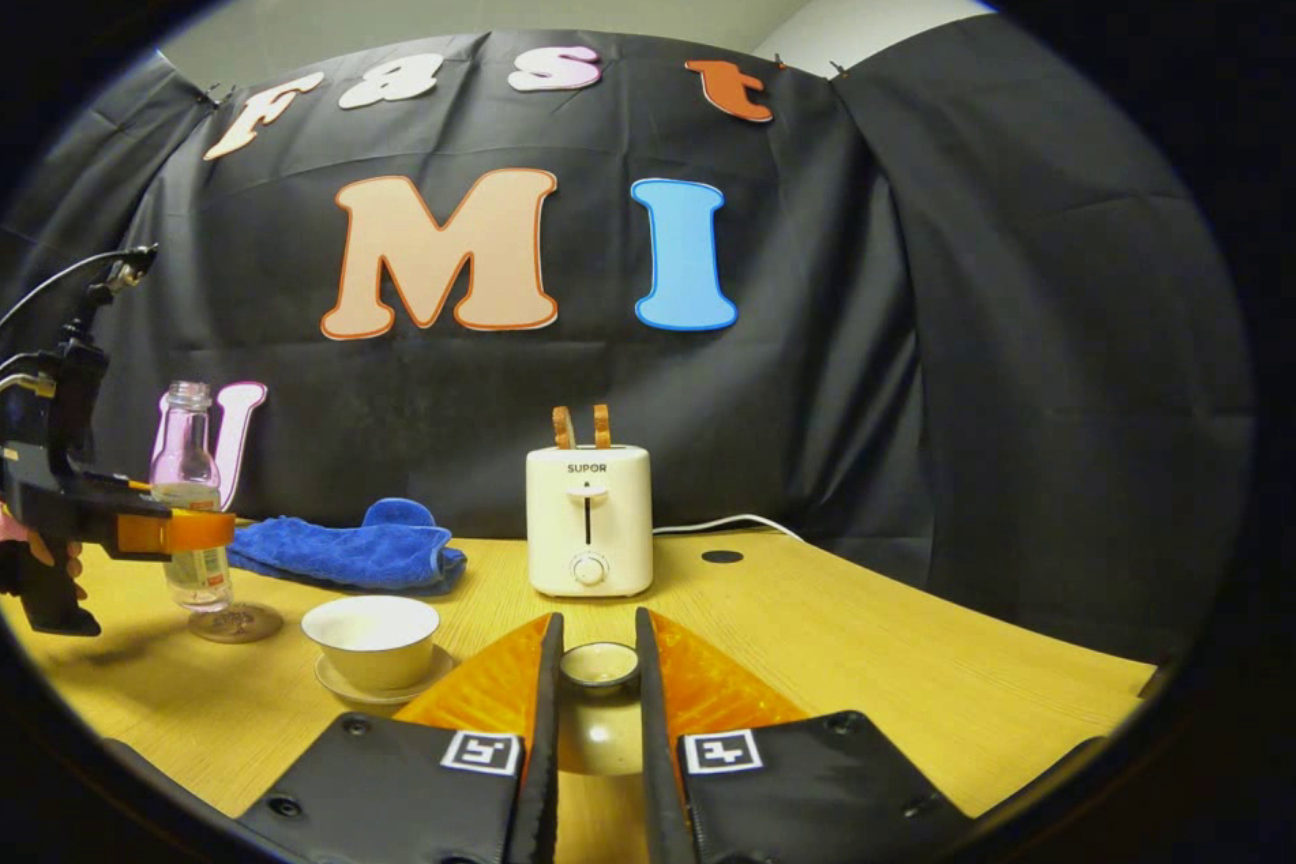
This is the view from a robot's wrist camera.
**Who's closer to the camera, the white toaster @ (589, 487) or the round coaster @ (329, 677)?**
Of the white toaster @ (589, 487) and the round coaster @ (329, 677), the camera is closer to the round coaster.

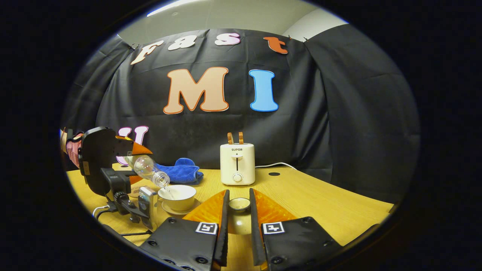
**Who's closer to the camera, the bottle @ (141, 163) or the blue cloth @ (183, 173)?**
Of the bottle @ (141, 163) and the blue cloth @ (183, 173), the camera is closer to the bottle.

